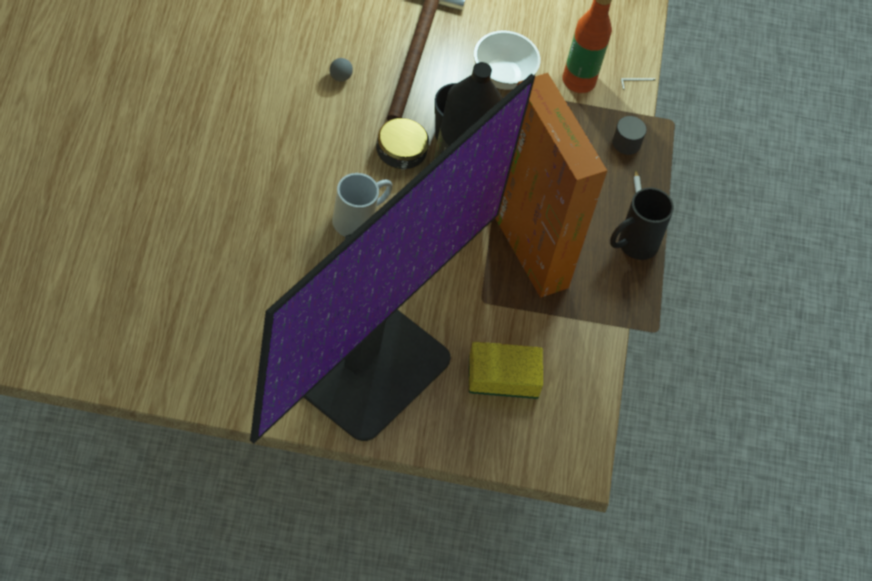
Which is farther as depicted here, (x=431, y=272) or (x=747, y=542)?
(x=747, y=542)

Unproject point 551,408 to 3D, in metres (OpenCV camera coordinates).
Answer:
(0.179, 0.182, 3.410)

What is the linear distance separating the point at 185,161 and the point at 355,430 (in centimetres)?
56.4

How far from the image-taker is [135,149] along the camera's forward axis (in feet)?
11.730

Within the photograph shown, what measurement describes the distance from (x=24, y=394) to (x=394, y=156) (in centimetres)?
72.1

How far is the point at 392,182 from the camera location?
3606 millimetres

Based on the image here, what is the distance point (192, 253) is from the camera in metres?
3.479

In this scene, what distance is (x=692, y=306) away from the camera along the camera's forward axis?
4.281m

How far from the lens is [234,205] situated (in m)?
3.540

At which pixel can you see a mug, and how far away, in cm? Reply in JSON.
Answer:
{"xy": [357, 201], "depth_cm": 355.8}

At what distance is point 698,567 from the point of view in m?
3.971

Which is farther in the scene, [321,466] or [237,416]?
[321,466]

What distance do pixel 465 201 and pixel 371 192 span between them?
310mm

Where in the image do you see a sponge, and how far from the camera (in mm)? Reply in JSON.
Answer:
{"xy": [505, 370], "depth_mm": 3388}

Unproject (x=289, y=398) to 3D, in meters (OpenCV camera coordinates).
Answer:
(-0.210, 0.154, 3.152)

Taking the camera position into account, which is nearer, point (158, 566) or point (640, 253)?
point (640, 253)

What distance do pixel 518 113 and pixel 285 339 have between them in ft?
1.638

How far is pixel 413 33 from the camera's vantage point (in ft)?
12.414

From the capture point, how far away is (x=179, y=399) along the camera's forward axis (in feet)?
10.935
